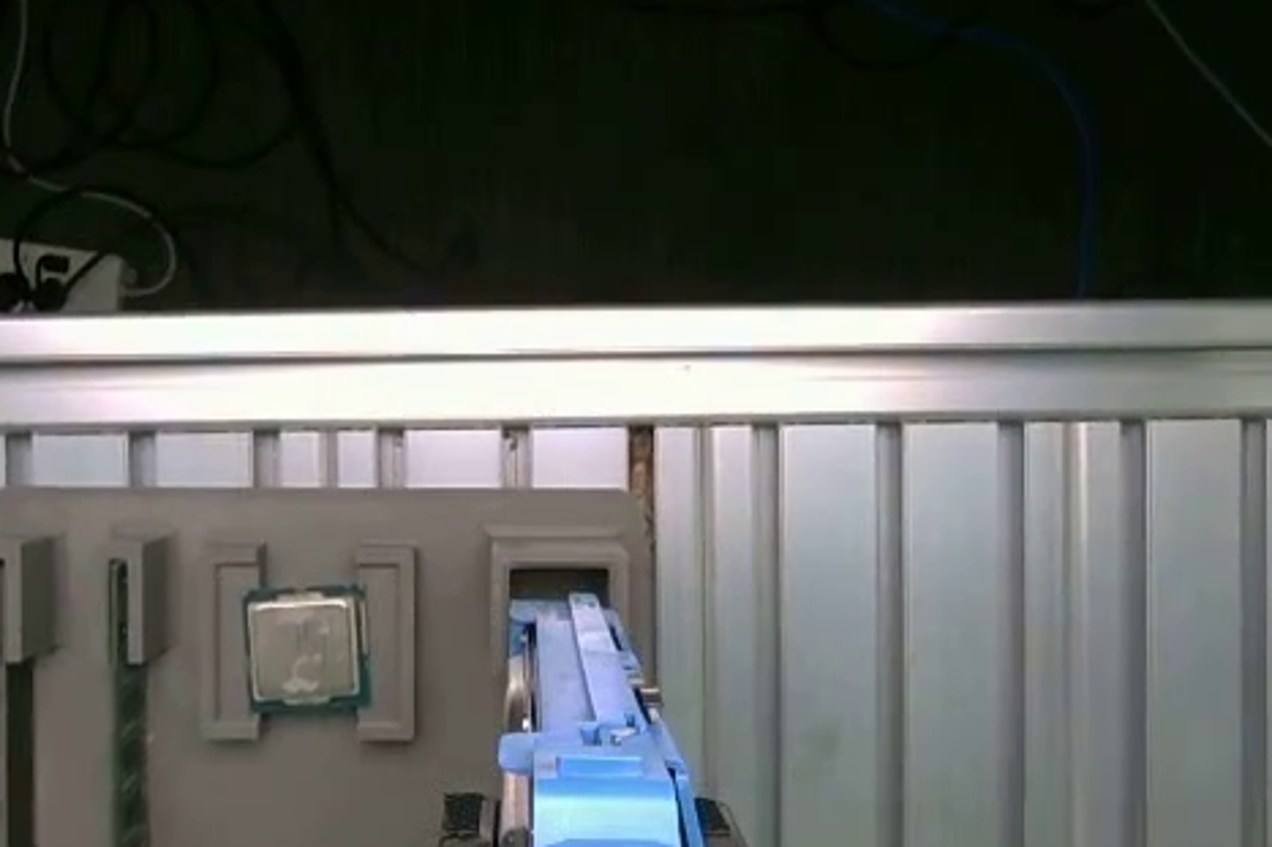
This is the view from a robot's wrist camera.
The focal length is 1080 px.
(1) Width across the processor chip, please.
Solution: Roughly 3.5 cm.
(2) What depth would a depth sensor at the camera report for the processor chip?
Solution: Roughly 32.4 cm.
